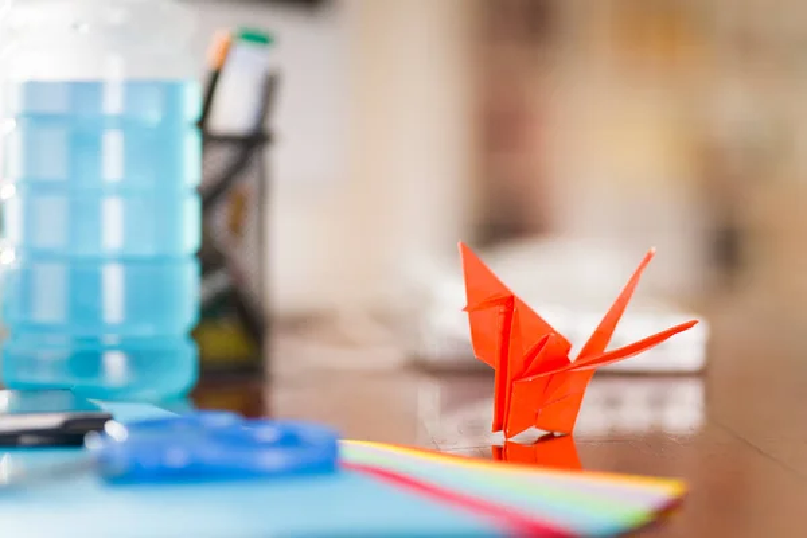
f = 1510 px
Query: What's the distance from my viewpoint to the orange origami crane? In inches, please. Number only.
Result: 21.8
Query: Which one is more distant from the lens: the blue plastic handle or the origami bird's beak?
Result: origami bird's beak
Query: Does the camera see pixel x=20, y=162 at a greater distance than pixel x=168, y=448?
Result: Yes
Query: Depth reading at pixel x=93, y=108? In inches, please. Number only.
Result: 28.1
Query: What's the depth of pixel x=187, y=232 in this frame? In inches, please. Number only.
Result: 30.0
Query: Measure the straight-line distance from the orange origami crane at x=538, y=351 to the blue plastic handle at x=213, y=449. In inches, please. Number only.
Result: 5.7
